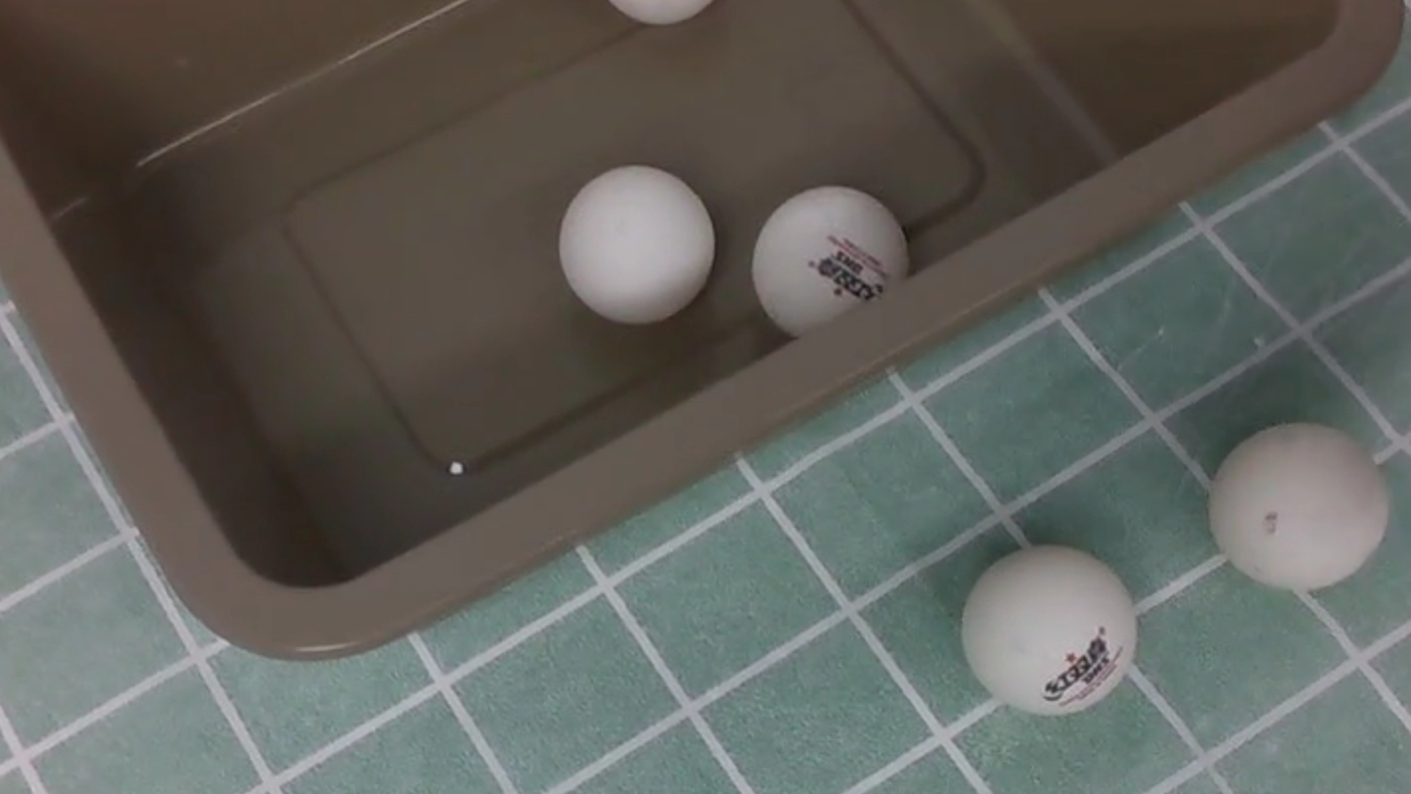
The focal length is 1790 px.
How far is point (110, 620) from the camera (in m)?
0.456
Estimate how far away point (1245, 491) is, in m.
0.425
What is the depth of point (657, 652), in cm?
44.7
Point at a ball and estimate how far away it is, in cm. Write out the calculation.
Position in the image: (1052, 610)
Endpoints: (963, 631), (1136, 631)
Size in the image = 1136 - 963 = 173 px
Actual size ≈ 3.9 cm
Depth = focal length · actual size / size in the image = 1790 · 3.9 / 173 = 40.4 cm
